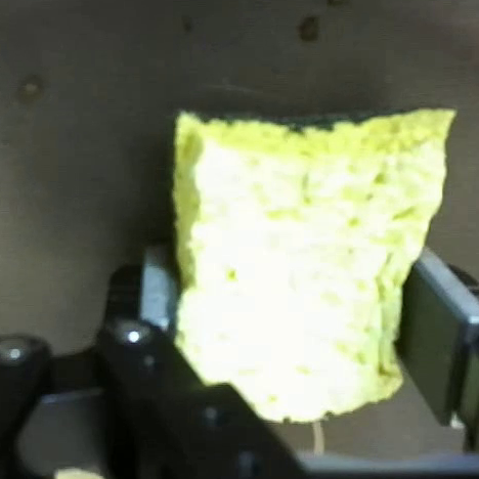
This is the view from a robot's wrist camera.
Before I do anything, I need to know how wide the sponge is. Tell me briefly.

In reality, the sponge is 45 mm wide.

